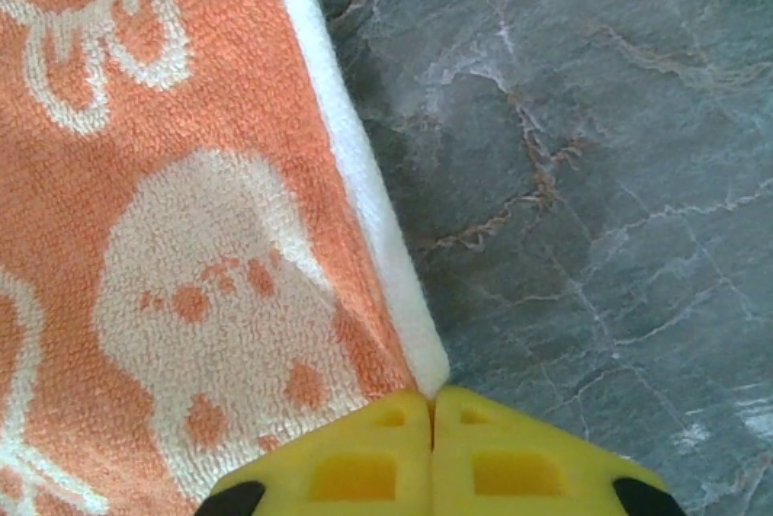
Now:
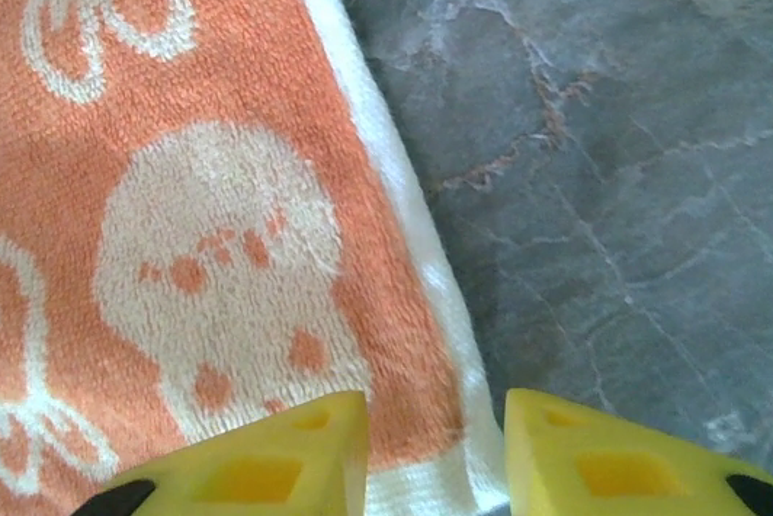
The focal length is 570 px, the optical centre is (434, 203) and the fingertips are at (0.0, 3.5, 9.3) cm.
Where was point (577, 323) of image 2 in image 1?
[566, 378]
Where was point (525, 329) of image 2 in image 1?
[516, 383]
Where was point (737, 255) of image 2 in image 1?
[718, 313]
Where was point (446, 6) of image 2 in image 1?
[442, 72]
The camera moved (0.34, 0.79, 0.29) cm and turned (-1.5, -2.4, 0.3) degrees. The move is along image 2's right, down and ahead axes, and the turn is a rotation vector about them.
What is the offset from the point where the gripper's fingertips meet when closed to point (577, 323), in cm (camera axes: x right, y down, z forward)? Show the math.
In image 1: (566, 378)
Lens distortion: small
Corrected for the turn = (566, 378) rotated by (1.5, 2.4, -0.3) degrees = (591, 363)
Disparity in y = 363 - 323 = 40 px
Pixels from centre = 363 - 203 = 160 px
Depth = (focal length × move down - pixels from centre × move ahead) / disparity = (570 × 0.79 - 160 × 0.29) / 40 = (450.3 - 46.4) / 40 = 403.9 / 40 = 10.1 cm
Right of the camera = (x - centre x) × depth / focal length = (577 - 434) × 10.1 / 570 = 2.5 cm
Down from the camera = (y - centre y) × depth / focal length = (323 - 203) × 10.1 / 570 = 2.1 cm
From the fingertips = (right, down, depth) - fingertips = (2.5, 2.1, 10.1) - (0.0, 3.5, 9.3) = (2.5, -1.4, 0.8) cm
Between the fingers? maybe
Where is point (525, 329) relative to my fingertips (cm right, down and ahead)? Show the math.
In image 1: (516, 383)
Lens distortion: small
Corrected for the turn = (516, 383) rotated by (1.5, 2.4, -0.3) degrees = (541, 367)
Disparity in y = 367 - 329 = 38 px
Pixels from centre = 367 - 203 = 164 px
Depth = (focal length × move down - pixels from centre × move ahead) / disparity = (570 × 0.79 - 164 × 0.29) / 38 = (450.3 - 47.56) / 38 = 402.74 / 38 = 10.6 cm
Right of the camera = (x - centre x) × depth / focal length = (525 - 434) × 10.6 / 570 = 1.7 cm
Down from the camera = (y - centre y) × depth / focal length = (329 - 203) × 10.6 / 570 = 2.3 cm
From the fingertips = (right, down, depth) - fingertips = (1.7, 2.3, 10.6) - (0.0, 3.5, 9.3) = (1.7, -1.2, 1.3) cm
Between the fingers? no
